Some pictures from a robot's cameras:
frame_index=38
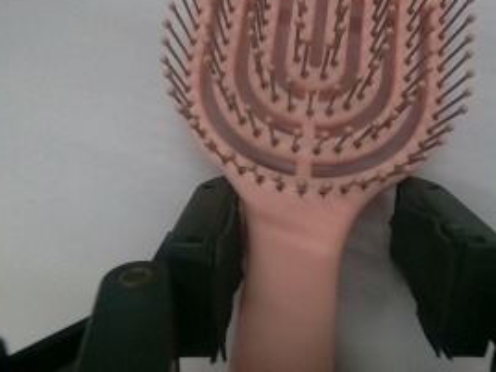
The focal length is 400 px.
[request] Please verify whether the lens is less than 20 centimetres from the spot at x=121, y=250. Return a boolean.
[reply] true
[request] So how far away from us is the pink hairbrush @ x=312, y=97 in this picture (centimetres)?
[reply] 8.3 centimetres
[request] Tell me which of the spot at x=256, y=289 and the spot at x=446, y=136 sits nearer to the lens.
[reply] the spot at x=256, y=289
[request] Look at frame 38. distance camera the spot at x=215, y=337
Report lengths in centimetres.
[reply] 7.1 centimetres
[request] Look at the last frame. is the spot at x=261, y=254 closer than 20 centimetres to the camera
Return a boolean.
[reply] true
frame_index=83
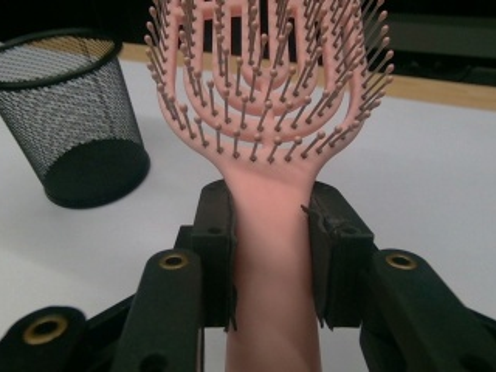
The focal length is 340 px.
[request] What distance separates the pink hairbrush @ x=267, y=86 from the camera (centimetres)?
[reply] 9.1 centimetres
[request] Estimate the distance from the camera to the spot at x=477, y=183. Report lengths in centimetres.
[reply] 24.4 centimetres
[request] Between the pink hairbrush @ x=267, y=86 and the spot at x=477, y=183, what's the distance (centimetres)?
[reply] 22.2 centimetres
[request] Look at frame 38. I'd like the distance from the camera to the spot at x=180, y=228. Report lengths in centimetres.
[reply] 7.4 centimetres
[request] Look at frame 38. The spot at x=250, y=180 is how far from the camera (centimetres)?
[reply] 8.3 centimetres
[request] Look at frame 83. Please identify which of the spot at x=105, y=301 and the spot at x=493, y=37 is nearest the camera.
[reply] the spot at x=105, y=301
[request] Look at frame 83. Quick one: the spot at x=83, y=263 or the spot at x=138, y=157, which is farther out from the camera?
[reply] the spot at x=138, y=157
